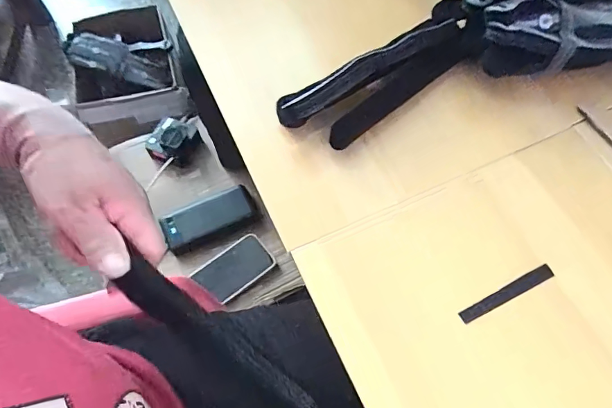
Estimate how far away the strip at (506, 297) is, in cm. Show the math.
Endpoints: (461, 320), (550, 269)
Real size ≈ 8.2 cm
Apparent size = √((550 − 461)² + (320 − 269)²) = 103 px
Focal length ≈ 430 px
Depth = focal length × real size ÷ apparent size = 430 × 8.2 ÷ 103 = 34.2 cm
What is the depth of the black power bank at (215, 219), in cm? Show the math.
Endpoints: (165, 239), (254, 200)
Real size ≈ 17.0 cm
Apparent size = √((254 − 165)² + (239 − 200)²) = 97 px
Depth = focal length × real size ÷ apparent size = 430 × 17.0 ÷ 97 = 75.4 cm
